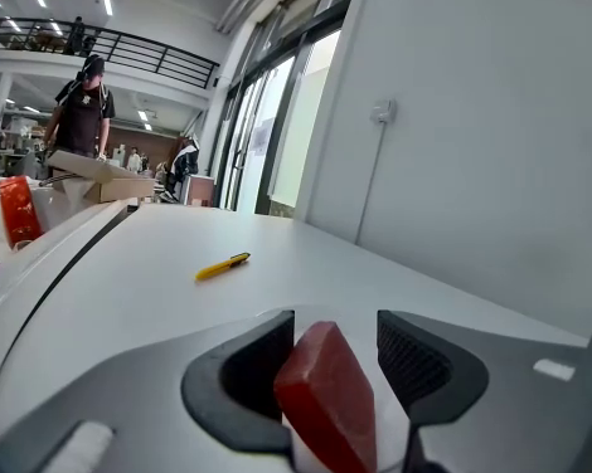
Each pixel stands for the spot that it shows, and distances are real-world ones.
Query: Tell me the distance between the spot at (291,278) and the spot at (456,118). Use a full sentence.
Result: The real-world distance between the spot at (291,278) and the spot at (456,118) is approximately 64.3 centimeters.
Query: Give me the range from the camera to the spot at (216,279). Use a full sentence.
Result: From the viewpoint of this photo, the spot at (216,279) is 25.8 centimeters away.
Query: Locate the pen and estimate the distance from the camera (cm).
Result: (222,267), 28.3 centimeters
